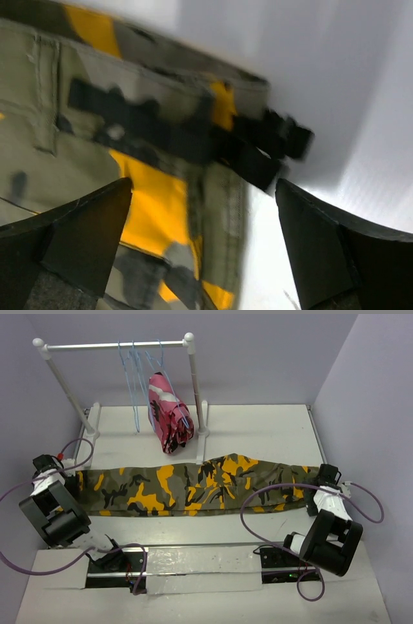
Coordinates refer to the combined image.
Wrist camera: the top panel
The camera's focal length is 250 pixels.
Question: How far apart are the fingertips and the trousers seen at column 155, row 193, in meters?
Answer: 0.028 m in a straight line.

